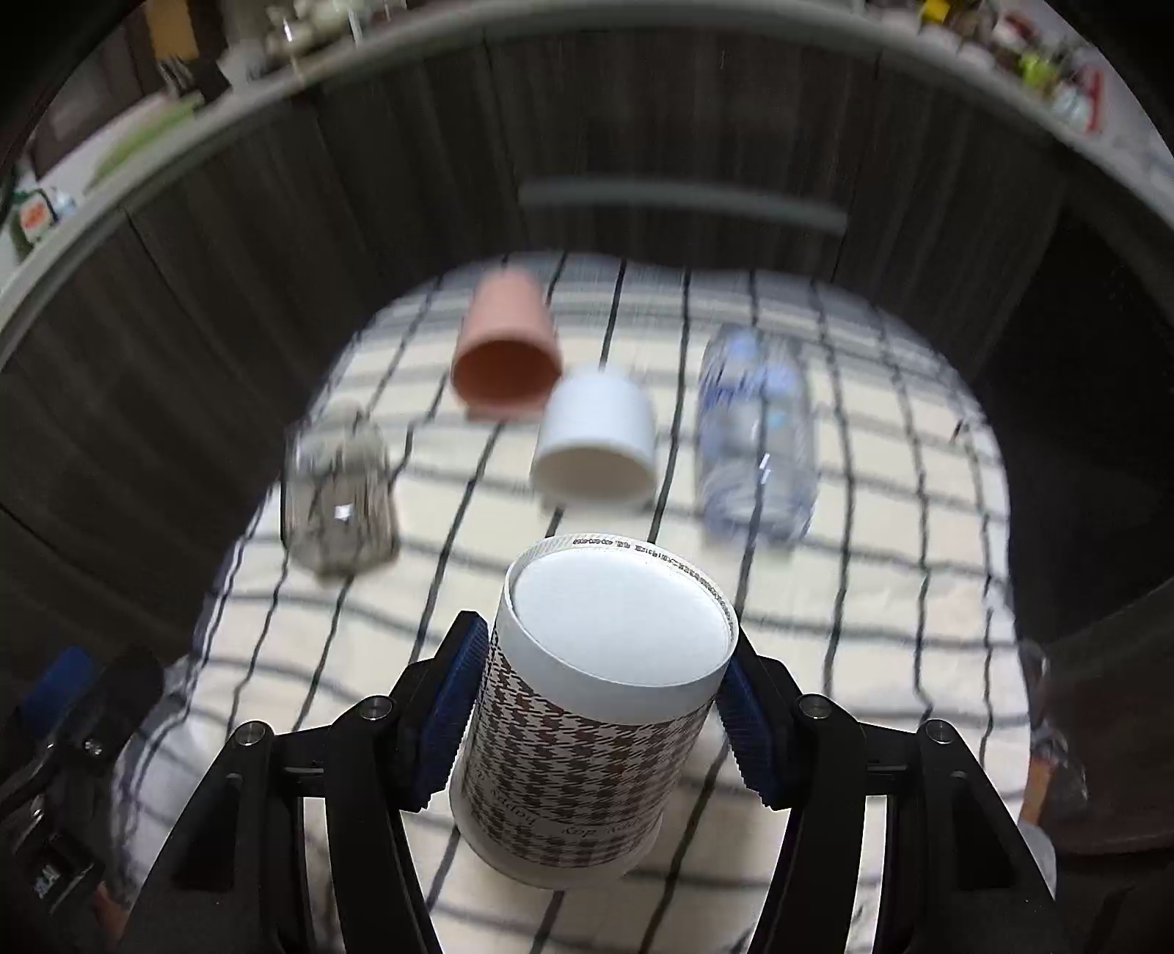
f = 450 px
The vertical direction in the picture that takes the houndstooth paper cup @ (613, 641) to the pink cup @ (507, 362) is up.
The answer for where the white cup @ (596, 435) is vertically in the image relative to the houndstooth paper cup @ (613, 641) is up.
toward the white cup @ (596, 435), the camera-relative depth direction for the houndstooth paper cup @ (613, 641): farther
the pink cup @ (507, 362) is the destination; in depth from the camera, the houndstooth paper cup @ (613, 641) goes farther
